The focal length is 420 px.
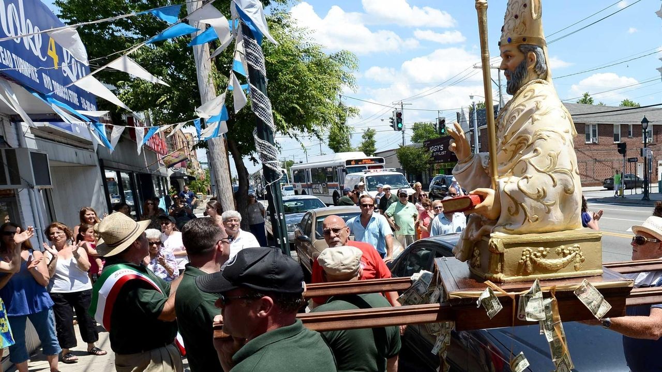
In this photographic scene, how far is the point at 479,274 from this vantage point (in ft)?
6.32

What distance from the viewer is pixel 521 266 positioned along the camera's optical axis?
70.9 inches

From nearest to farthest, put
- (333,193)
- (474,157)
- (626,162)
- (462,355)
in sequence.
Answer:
1. (474,157)
2. (462,355)
3. (333,193)
4. (626,162)

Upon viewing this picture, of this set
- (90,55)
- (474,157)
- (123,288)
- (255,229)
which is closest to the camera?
(474,157)

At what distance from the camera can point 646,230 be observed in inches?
105

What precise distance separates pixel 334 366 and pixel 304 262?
261 inches

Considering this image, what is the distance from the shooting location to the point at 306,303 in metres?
2.95

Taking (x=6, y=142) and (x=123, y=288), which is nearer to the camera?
(x=123, y=288)

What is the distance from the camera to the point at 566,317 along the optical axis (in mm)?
1724

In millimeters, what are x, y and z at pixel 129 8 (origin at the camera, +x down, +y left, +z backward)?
(-4989, 5649, -11664)

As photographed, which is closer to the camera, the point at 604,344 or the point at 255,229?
the point at 604,344

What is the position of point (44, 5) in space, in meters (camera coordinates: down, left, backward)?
(-2.64, 4.19, -6.09)

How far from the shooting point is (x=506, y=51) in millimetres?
2164

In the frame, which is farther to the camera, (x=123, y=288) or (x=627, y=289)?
(x=123, y=288)

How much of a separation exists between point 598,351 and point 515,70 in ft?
6.52

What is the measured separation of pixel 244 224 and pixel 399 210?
13.8ft

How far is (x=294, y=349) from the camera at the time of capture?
149cm

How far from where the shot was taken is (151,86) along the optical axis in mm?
10914

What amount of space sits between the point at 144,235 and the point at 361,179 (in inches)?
619

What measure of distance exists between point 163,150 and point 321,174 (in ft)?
29.9

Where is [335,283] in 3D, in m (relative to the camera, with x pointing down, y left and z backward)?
(0.52, -0.02, -2.21)

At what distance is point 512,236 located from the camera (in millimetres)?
1806

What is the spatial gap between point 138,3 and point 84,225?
8610 mm
